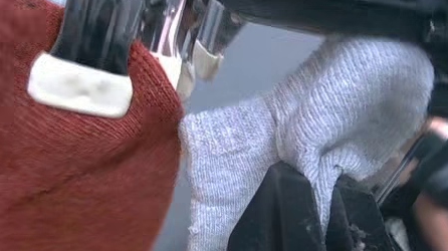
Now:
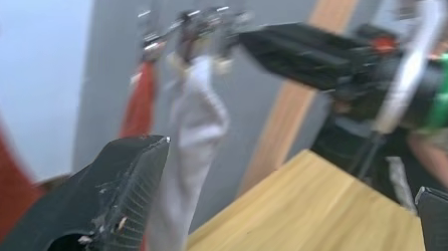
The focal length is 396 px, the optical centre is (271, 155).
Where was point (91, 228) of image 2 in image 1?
on the gripper
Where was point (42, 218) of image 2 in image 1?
on the gripper
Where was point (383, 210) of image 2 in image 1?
out of view
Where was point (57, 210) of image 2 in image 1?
on the gripper
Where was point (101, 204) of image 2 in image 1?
on the gripper
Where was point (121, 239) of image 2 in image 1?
on the gripper
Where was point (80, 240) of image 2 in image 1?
on the gripper
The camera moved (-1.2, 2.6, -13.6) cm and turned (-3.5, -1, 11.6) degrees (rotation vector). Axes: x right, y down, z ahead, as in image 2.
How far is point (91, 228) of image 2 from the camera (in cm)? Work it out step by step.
Same point in image 1: it moves with the camera, so can't triangulate
Depth by eye ≈ 6.1 cm
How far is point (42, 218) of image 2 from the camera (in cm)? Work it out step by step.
Same point in image 1: it moves with the camera, so can't triangulate
Depth by eye ≈ 6.3 cm
